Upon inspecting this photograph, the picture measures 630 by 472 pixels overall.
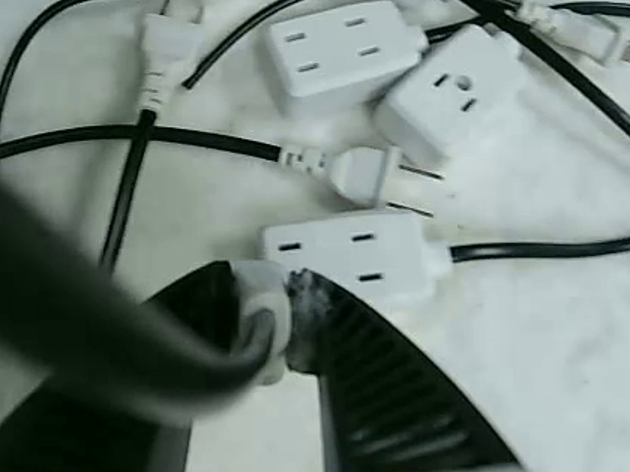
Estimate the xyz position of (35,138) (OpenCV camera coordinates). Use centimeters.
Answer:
(-9.2, -3.2, 21.9)

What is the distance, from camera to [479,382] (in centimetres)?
22.1

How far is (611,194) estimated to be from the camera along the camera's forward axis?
0.814 ft

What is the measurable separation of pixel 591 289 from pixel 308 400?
0.335 feet

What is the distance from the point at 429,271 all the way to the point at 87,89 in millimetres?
133

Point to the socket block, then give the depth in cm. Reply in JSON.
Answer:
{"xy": [348, 255], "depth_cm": 22.1}

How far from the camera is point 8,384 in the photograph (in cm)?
20.1

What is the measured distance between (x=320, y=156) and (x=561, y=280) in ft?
0.297

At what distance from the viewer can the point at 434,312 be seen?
0.226 meters

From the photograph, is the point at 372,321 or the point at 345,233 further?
the point at 345,233

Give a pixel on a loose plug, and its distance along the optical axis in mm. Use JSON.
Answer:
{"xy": [368, 168], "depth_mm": 235}

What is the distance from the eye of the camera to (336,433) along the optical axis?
0.308ft

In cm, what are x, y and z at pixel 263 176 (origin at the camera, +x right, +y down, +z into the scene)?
(-1.8, -2.1, 23.2)

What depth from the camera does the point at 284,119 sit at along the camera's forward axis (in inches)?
9.41

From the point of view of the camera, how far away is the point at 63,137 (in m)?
0.220

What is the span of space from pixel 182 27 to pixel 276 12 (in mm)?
38

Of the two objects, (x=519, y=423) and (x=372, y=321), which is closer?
(x=372, y=321)

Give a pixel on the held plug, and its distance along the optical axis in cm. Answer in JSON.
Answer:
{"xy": [260, 334], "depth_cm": 12.2}

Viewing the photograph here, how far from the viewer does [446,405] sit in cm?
9.8

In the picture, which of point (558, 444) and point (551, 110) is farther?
point (551, 110)
